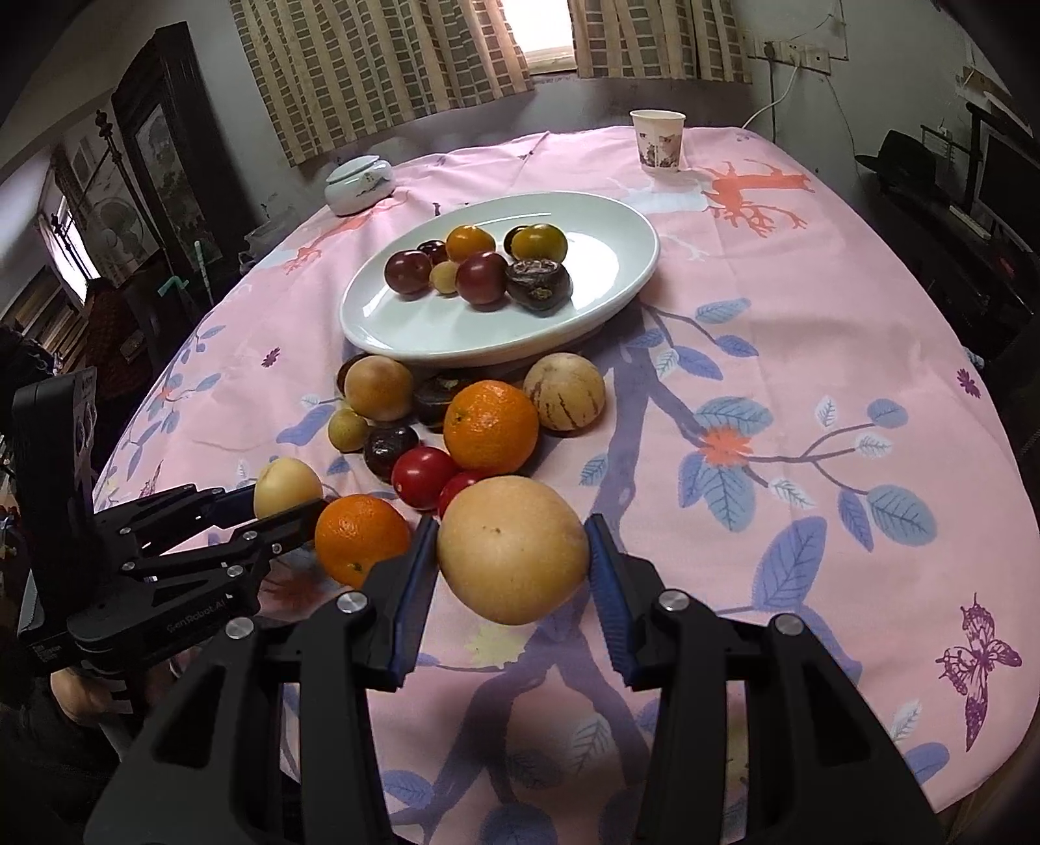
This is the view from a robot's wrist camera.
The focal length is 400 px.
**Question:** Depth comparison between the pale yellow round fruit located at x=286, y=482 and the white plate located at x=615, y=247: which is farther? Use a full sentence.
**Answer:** Of the two, the pale yellow round fruit located at x=286, y=482 and the white plate located at x=615, y=247, the farther is the white plate.

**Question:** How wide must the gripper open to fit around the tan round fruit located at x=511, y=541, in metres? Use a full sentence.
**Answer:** The real-world width of the tan round fruit located at x=511, y=541 is close to 0.040 metres.

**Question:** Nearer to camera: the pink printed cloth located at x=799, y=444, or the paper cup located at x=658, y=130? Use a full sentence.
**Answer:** The pink printed cloth located at x=799, y=444 and the paper cup located at x=658, y=130 differ in depth, and the closer of them is the pink printed cloth.

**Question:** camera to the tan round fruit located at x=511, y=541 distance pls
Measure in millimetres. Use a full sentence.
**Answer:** The z-distance from the camera to the tan round fruit located at x=511, y=541 is 100 millimetres.

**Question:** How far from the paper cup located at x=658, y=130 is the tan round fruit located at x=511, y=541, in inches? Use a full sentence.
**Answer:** The segment joining the tan round fruit located at x=511, y=541 and the paper cup located at x=658, y=130 has a length of 20.3 inches.

